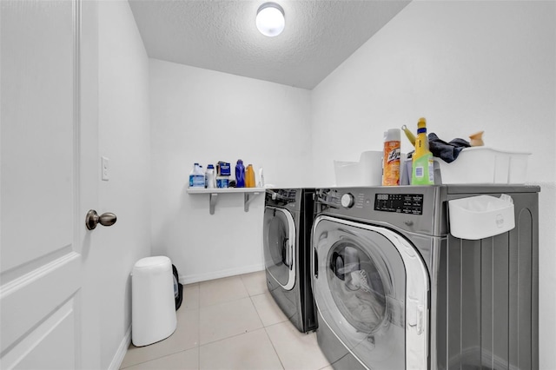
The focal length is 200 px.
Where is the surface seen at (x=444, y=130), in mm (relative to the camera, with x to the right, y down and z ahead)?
(1124, -367, 1372)

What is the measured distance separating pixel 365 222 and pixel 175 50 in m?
2.36

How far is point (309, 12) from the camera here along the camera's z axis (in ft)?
5.25

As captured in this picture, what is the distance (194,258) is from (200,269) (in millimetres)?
150

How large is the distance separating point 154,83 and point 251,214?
1773 mm

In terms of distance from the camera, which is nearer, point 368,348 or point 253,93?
point 368,348

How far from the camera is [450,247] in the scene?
661 mm

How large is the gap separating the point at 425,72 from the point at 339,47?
0.90 m

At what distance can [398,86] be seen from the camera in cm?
169

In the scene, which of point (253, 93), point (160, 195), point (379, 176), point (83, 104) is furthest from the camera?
point (253, 93)

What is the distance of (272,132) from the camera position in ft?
8.71

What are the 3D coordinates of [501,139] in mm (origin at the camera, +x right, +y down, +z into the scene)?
(1234, -252, 1120)

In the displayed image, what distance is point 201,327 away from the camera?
1549mm

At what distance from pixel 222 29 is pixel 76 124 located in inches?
65.2

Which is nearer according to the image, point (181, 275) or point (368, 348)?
point (368, 348)

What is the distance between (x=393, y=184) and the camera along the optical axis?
3.84ft

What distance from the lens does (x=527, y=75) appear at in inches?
40.8

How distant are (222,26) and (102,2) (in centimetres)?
85

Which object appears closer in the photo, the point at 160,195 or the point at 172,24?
the point at 172,24

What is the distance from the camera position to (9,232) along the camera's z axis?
38 cm

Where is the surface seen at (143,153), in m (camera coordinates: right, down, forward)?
(-1.23, -0.29, 1.86)

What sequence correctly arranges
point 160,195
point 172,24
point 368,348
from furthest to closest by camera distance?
point 160,195, point 172,24, point 368,348

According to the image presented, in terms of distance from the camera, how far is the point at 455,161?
105 cm
